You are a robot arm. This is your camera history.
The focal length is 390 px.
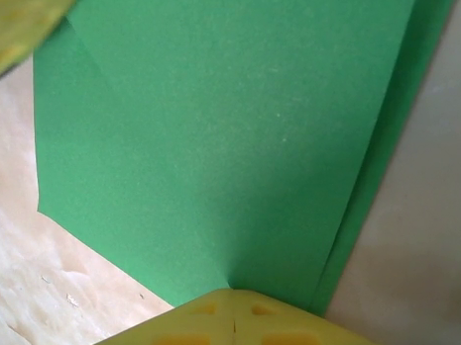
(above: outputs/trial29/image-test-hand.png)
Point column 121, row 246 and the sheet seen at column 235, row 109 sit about 6 centimetres from each other.
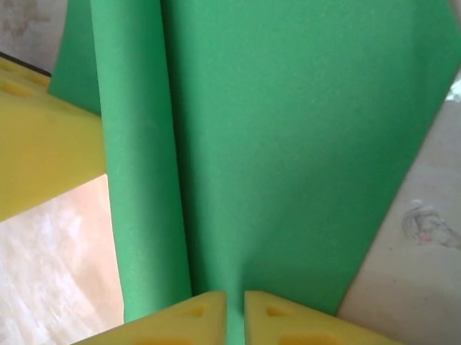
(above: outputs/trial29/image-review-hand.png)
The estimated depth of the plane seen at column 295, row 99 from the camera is 7 centimetres.
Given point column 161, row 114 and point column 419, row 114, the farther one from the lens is point column 161, row 114.
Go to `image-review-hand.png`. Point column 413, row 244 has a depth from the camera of 7 centimetres.
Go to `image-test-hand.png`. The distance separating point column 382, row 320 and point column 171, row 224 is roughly 5 centimetres.
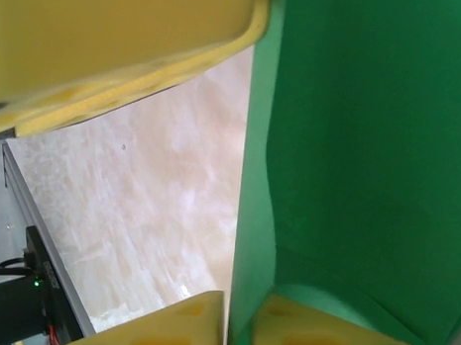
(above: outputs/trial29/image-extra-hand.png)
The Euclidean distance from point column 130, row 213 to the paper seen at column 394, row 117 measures 17 centimetres.
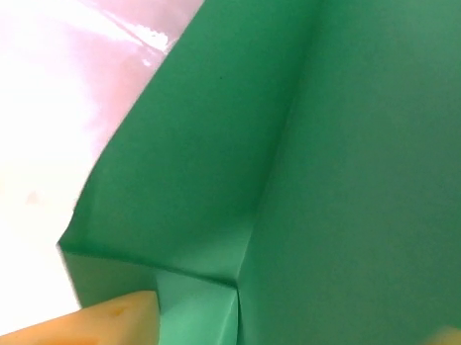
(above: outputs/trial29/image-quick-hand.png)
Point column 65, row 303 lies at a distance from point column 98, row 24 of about 8 centimetres.
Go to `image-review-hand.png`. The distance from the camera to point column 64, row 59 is 12 centimetres.
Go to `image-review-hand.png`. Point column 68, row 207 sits 16 centimetres from the camera.
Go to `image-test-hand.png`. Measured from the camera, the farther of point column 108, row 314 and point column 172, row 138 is point column 108, row 314.
